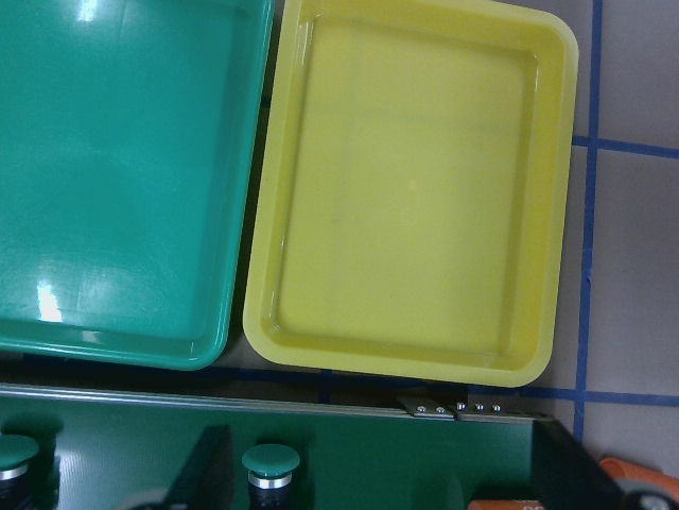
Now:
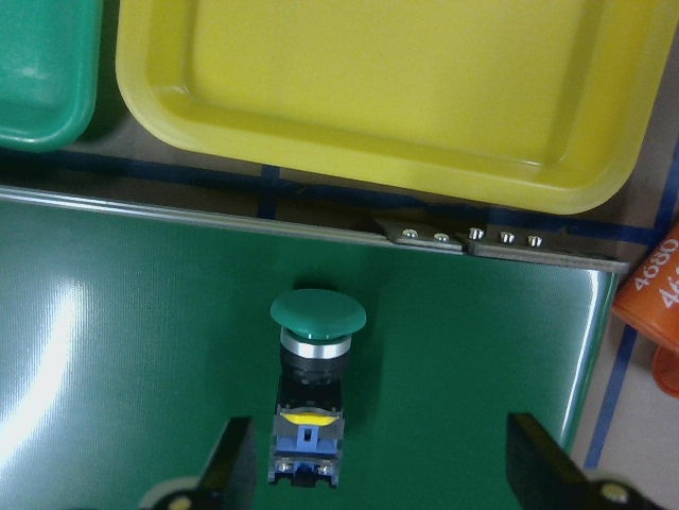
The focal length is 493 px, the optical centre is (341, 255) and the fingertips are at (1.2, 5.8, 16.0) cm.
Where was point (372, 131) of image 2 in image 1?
[390, 340]
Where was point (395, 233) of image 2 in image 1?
[412, 409]
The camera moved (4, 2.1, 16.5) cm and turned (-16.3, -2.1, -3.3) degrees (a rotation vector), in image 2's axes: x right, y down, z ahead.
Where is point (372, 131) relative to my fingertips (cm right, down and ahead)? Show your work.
In image 1: (390, 340)
Lens distortion: small
With the camera's turn undone = (390, 340) rotated by (16.3, 2.1, 3.3) degrees = (407, 202)
Parallax in y = 202 - 131 = 71 px
Pixels from centre = 202 - 255 = -53 px
Depth = (focal length * move down - pixels from centre * move ahead) / parallax = (493 * 2.1 - (-53) * 16.5) / 71 = (1035.3 - (-874.5)) / 71 = 1909.8 / 71 = 26.9 cm
Right of the camera = (x - centre x) * depth / focal length = (372 - 341) * 26.9 / 493 = 1.7 cm
Down from the camera = (y - centre y) * depth / focal length = (131 - 255) * 26.9 / 493 = -6.8 cm
From the fingertips = (right, down, depth) - fingertips = (1.7, -6.8, 26.9) - (1.2, 5.8, 16.0) = (0.5, -12.6, 10.9) cm
Would the fingertips close on that exact spot? no
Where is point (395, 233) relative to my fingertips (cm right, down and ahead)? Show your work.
In image 1: (412, 409)
Lens distortion: small
With the camera's turn undone = (412, 409) rotated by (16.3, 2.1, 3.3) degrees = (422, 269)
Parallax in y = 269 - 233 = 36 px
Pixels from centre = 269 - 255 = 14 px
Depth = (focal length * move down - pixels from centre * move ahead) / parallax = (493 * 2.1 - 14 * 16.5) / 36 = (1035.3 - 231) / 36 = 804.3 / 36 = 22.3 cm
Right of the camera = (x - centre x) * depth / focal length = (395 - 341) * 22.3 / 493 = 2.4 cm
Down from the camera = (y - centre y) * depth / focal length = (233 - 255) * 22.3 / 493 = -1.0 cm
From the fingertips = (right, down, depth) - fingertips = (2.4, -1.0, 22.3) - (1.2, 5.8, 16.0) = (1.2, -6.8, 6.3) cm
Would the fingertips close on that exact spot? no
